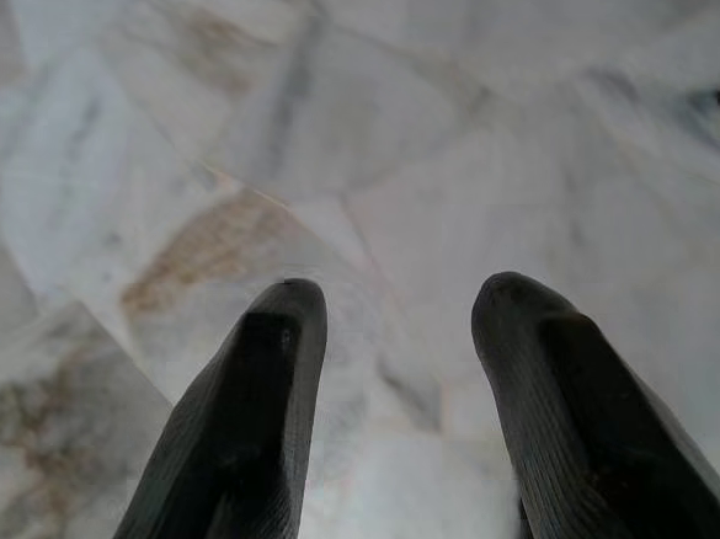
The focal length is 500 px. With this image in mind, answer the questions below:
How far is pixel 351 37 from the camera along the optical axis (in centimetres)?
86.6

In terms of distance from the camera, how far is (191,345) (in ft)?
2.55

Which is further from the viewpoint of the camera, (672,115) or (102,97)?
(102,97)

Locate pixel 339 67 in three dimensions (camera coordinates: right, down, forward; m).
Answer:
(-0.036, -0.350, 0.856)

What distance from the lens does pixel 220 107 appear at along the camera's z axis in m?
0.88

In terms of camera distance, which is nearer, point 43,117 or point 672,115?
point 672,115

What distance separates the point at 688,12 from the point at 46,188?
1.17 meters

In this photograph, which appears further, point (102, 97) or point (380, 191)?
point (102, 97)

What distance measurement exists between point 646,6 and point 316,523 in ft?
3.19

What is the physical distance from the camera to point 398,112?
825mm

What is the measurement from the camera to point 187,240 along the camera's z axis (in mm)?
824

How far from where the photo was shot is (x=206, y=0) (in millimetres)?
937

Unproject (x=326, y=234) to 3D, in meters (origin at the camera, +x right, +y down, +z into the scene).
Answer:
(-0.052, -0.055, 0.781)

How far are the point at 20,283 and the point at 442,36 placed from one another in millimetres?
857

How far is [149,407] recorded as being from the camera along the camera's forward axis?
30.70 inches

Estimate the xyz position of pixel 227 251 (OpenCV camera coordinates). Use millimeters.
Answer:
(-213, -29, 802)

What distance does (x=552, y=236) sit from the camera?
2.437 feet

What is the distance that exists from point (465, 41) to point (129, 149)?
0.62 meters

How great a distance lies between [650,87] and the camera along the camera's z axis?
0.81 metres

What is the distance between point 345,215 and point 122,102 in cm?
49.0

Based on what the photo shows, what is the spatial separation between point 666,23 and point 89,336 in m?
1.10
